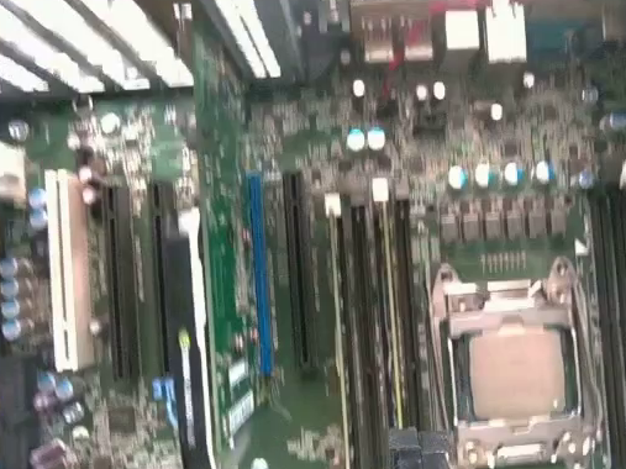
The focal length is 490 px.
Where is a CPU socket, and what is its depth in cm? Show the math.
Pixel: (508, 349)
Endpoints: (498, 282), (526, 463)
Size in pixels = sqrt((526 - 498)^2 + (463 - 282)^2) = 183 px
Actual size ≈ 8.5 cm
Distance = focal length * actual size / size in pixels = 490 * 8.5 / 183 = 22.8 cm
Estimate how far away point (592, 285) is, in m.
0.235
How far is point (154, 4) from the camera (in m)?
0.156
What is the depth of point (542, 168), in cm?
22.8
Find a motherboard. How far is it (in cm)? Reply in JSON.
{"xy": [256, 282], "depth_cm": 21.7}
